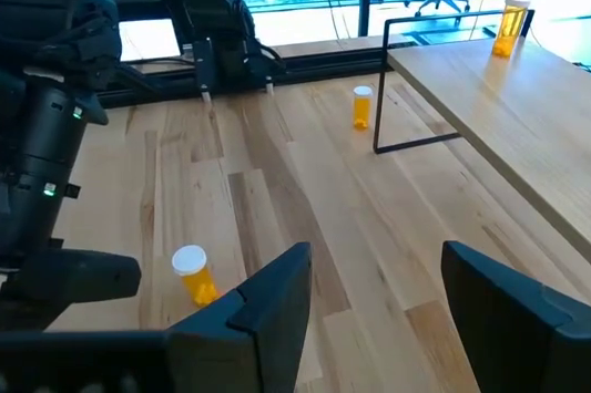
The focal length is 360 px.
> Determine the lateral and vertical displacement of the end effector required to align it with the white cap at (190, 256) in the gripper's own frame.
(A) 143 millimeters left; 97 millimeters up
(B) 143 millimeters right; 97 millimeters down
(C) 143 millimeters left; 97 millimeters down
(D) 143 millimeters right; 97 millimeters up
C
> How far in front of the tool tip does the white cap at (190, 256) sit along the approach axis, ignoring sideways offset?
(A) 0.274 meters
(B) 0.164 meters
B
